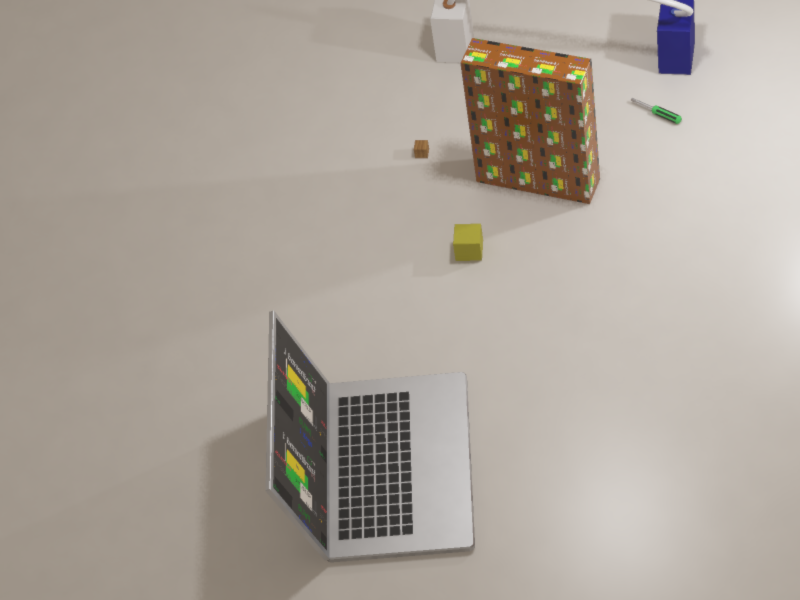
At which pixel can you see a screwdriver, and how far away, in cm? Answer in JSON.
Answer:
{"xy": [660, 112], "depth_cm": 386.2}

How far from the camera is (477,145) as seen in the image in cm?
375.5

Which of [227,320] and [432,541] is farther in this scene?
[227,320]

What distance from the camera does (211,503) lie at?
348.3cm

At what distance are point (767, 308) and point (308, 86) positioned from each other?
3.067 ft

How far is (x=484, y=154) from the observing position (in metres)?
3.766

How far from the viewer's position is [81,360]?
3689 mm

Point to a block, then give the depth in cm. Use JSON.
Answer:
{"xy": [468, 242], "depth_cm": 369.3}

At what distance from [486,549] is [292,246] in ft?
2.257

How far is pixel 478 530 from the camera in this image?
3396 mm

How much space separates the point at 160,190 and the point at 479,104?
1.956ft

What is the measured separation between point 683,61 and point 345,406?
878mm

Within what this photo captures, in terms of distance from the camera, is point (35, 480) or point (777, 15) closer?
point (35, 480)

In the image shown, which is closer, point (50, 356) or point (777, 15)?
point (50, 356)

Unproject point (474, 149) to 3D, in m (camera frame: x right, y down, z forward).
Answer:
(0.122, -0.247, 3.766)

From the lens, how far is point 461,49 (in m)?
3.982

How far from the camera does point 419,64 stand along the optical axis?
4.020 metres

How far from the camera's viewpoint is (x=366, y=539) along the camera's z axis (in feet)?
11.138

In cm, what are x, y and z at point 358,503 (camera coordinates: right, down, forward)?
(-6.2, 30.5, 343.6)
